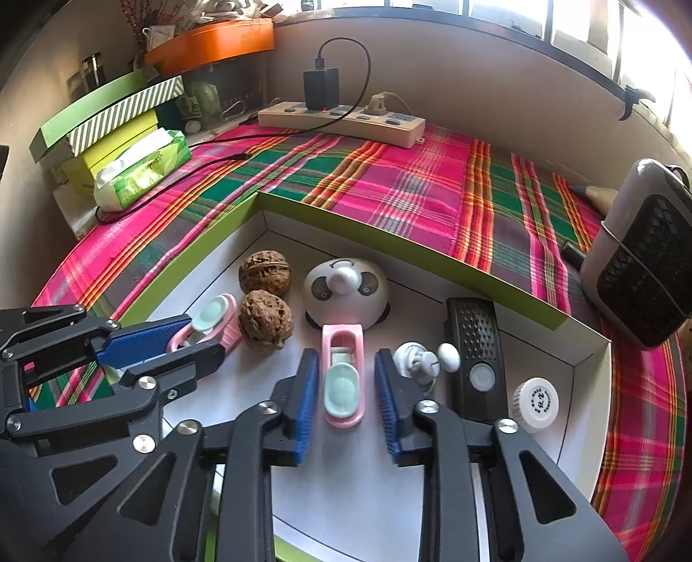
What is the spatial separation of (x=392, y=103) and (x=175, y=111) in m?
0.437

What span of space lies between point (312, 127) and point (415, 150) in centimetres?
15.0

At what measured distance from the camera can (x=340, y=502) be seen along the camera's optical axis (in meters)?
0.088

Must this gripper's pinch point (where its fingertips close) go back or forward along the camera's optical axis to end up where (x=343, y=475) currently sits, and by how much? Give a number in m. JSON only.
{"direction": "back", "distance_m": 0.033}

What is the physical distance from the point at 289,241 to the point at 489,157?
0.306 m

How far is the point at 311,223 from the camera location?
16.1 cm

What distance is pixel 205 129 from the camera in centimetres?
38.8

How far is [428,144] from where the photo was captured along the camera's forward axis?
11.98 inches

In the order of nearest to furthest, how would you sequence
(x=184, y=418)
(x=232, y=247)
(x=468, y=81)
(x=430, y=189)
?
(x=184, y=418)
(x=232, y=247)
(x=430, y=189)
(x=468, y=81)

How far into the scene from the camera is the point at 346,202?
0.689 feet

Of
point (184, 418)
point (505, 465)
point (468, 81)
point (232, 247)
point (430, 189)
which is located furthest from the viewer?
point (468, 81)

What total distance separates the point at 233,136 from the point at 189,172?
121mm

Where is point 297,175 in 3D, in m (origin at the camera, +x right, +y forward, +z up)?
(-0.046, 0.241, 0.112)

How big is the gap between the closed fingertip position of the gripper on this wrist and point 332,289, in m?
0.037

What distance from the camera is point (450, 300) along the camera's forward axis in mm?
124

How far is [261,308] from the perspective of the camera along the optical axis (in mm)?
115

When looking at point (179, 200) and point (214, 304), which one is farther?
point (179, 200)

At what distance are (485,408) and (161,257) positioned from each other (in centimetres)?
23.9

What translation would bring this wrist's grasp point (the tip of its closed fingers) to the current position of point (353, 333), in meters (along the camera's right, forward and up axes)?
(0.003, -0.013, 0.018)

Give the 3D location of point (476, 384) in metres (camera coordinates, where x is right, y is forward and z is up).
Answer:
(0.056, 0.098, -0.040)

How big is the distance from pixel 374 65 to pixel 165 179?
388mm

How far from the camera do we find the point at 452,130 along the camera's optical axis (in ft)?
1.157

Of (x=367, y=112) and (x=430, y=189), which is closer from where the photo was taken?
(x=430, y=189)

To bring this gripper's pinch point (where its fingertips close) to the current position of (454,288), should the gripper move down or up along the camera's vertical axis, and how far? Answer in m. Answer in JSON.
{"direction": "up", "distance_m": 0.037}

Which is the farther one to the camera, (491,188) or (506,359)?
(491,188)

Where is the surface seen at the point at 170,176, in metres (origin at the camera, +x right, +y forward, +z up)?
(-0.226, 0.269, 0.148)

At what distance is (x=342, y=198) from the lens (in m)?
0.215
